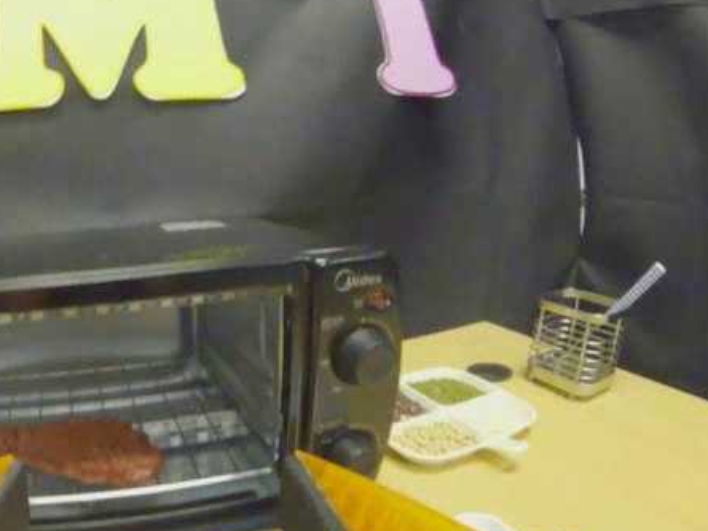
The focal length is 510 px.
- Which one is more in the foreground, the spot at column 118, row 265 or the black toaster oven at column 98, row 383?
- The spot at column 118, row 265
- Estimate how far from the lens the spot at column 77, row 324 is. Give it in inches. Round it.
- 15 in
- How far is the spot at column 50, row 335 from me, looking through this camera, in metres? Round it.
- 0.38 m
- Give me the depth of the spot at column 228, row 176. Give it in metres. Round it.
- 0.63 m
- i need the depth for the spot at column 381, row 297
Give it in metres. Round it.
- 0.28 m
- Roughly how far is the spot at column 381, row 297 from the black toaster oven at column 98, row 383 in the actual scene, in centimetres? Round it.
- 26 cm
